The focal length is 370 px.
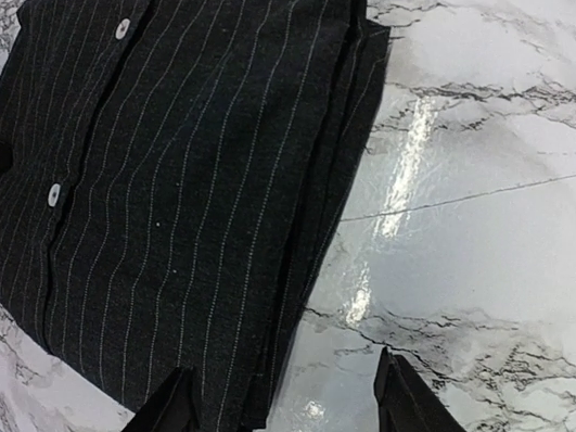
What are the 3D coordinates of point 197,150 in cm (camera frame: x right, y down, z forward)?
(-3.7, -2.7, 15.0)

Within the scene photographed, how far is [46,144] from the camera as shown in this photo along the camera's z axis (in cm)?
19.0

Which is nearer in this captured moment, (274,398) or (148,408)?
(148,408)

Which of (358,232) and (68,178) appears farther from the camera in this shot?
(68,178)

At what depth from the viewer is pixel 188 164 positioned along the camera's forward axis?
5.96 inches

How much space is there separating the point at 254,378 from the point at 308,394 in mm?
24

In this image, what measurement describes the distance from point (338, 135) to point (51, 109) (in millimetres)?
174

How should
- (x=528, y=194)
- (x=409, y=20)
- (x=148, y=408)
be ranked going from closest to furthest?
(x=148, y=408) → (x=528, y=194) → (x=409, y=20)

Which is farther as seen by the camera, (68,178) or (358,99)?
(68,178)

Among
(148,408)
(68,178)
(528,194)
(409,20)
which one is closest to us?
(148,408)

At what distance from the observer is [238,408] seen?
14.2cm

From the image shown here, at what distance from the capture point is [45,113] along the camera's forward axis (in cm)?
19.4

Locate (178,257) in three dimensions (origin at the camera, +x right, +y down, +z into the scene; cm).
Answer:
(-4.7, 1.8, 15.4)

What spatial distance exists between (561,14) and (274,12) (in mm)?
146

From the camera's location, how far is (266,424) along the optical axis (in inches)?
5.96

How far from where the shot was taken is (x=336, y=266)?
0.501ft

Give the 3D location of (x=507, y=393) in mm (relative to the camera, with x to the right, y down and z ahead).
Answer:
(92, 75, 126)

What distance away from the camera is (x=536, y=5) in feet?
0.453

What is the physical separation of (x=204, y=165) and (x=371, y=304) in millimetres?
89

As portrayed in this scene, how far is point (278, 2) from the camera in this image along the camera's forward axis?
0.480ft

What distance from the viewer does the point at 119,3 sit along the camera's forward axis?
6.81 inches

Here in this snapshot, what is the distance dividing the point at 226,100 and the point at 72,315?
0.433 ft

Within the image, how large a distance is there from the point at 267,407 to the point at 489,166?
14.0cm
